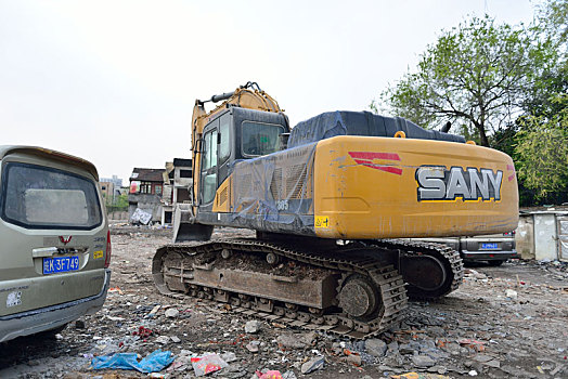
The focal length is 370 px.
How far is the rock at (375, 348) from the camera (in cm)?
388.7
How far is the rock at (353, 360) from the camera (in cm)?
365.6
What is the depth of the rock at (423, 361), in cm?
364.8
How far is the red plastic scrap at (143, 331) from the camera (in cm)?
441.8
